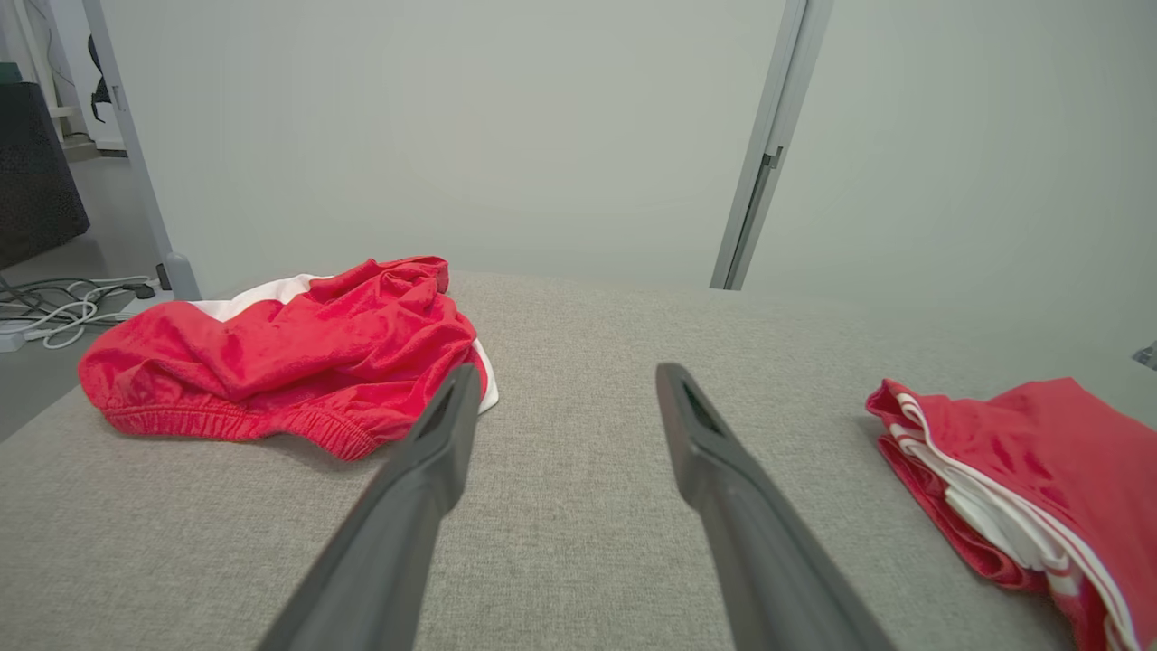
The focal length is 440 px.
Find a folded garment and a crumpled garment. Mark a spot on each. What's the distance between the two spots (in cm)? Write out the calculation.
Folded garment: at (1020, 462), depth ≈ 23.9 cm
Crumpled garment: at (290, 352), depth ≈ 25.5 cm
Gap across the image ≈ 42.3 cm
Depth gap = 25.5 - 23.9 = 1.6 cm
Total distance = √(gap across the image² + depth gap²) = √(42.3² + 1.6²) = 42.3 cm
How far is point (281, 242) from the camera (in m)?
0.776
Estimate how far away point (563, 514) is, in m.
0.225
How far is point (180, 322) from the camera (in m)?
0.276
